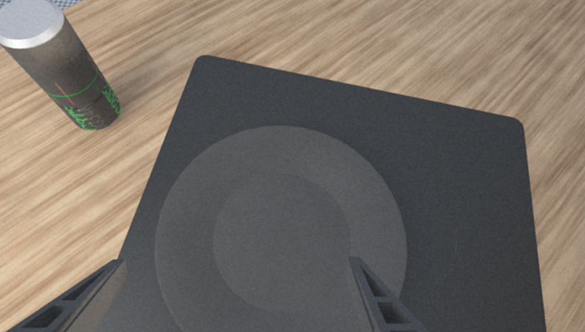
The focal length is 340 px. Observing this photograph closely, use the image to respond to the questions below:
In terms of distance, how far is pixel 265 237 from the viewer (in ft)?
1.122

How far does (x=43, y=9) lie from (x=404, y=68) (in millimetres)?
392

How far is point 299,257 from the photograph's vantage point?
0.336m

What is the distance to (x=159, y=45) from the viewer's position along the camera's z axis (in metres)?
0.436

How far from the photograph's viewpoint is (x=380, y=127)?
0.412m

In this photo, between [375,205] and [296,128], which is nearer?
[375,205]

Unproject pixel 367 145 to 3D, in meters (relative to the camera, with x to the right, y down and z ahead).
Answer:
(0.088, -0.024, 0.400)

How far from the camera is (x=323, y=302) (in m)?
0.320

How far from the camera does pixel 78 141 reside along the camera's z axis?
0.372m

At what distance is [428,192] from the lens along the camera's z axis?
382mm

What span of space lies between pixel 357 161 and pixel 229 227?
0.497ft

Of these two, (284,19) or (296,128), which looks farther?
(284,19)

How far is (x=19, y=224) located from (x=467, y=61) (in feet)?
1.836

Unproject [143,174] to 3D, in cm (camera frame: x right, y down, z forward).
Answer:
(-15.9, 0.9, 36.3)

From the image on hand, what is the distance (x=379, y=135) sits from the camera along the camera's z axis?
40.7 centimetres

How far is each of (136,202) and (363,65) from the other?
0.320 metres
